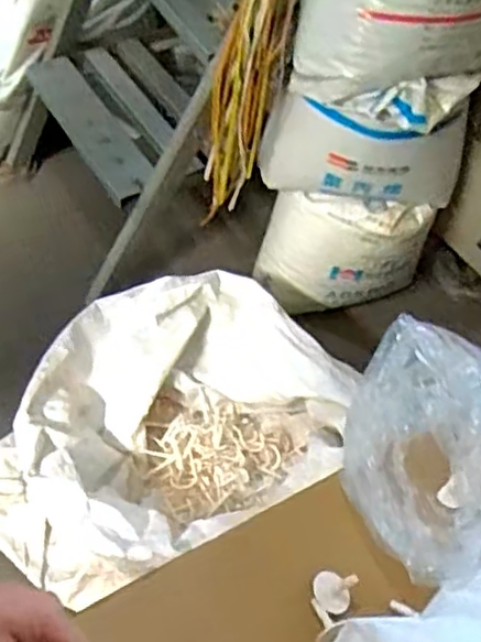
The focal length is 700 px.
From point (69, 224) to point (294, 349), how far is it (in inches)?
29.29

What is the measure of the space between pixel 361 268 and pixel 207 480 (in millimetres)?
530

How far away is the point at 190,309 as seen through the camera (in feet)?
4.708

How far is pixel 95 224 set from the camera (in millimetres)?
1751

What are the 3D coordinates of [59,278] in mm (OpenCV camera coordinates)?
(-456, -108, 1749)

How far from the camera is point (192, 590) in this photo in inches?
23.85

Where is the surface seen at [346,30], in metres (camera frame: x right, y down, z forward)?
(0.166, -0.460, 1.129)

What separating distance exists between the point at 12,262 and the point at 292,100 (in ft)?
2.901

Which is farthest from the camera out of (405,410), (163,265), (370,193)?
(163,265)

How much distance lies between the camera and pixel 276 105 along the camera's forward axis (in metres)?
1.292

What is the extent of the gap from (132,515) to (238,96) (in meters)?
0.769

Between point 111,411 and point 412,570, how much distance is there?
2.982 ft

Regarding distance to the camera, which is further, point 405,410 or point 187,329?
point 187,329

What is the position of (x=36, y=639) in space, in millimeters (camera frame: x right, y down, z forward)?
(-108, 169, 367)

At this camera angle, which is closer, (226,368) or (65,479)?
(65,479)

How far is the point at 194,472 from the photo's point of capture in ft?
4.481

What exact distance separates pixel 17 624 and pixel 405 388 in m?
0.409

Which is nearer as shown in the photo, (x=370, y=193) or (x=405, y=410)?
(x=405, y=410)

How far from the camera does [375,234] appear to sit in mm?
1379

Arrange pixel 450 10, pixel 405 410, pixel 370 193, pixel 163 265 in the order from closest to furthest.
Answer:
pixel 405 410 → pixel 450 10 → pixel 370 193 → pixel 163 265

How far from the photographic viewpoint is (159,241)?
5.194 feet

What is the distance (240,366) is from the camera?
140.7 centimetres

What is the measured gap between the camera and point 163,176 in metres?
1.377
